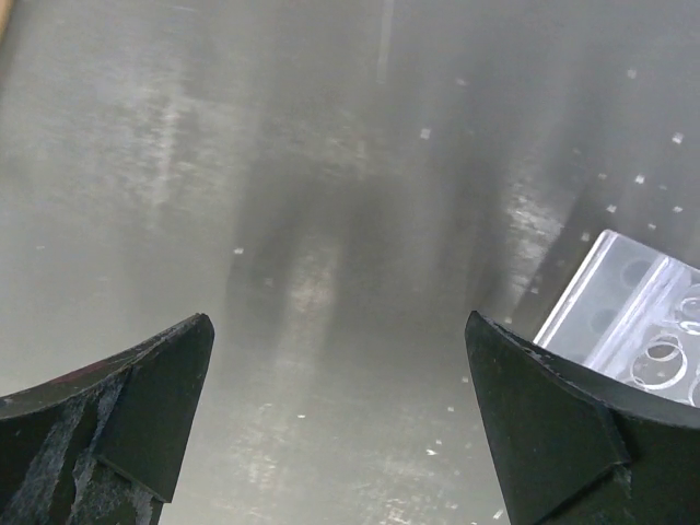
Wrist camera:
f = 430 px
camera to the spot at x=616, y=346 distance pls
A rough figure will do. Reply in plain English.
Approximately 153 mm.

Length of the straight line joining the spot at x=592, y=114 and the spot at x=481, y=129? A rough figure will do. Reply in plain English.
~34 mm

If I'm looking through this camera, how far away is the spot at x=393, y=321? A rough figure will do. Reply in plain English.
Around 161 mm.

depth of the spot at x=592, y=114
A rough figure will do. Reply in plain English.
I'd estimate 133 mm.

